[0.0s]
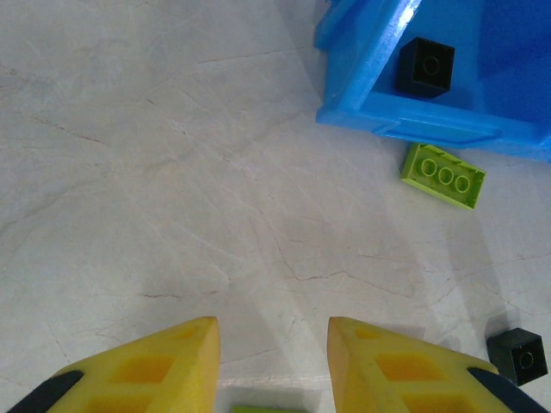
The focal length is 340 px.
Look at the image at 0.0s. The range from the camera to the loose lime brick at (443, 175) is 26 cm.
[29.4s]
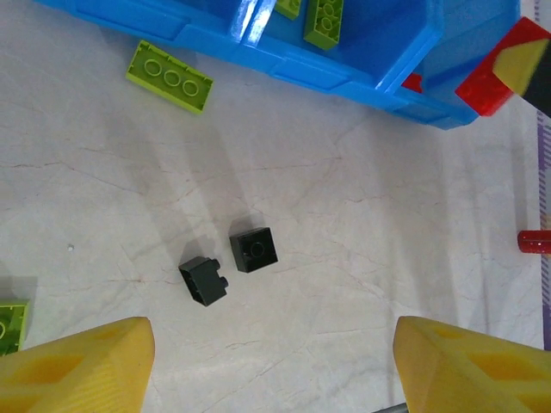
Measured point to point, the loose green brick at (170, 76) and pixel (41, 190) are 13 cm apart.
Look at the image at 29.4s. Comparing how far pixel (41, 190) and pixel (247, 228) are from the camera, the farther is pixel (247, 228).
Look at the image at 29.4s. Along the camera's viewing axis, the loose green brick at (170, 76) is 27 cm out.
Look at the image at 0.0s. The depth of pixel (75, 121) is 20 cm.
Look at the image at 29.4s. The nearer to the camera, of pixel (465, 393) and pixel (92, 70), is pixel (465, 393).
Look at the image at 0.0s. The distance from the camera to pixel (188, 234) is 22 cm.
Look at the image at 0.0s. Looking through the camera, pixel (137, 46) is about 21 cm away.
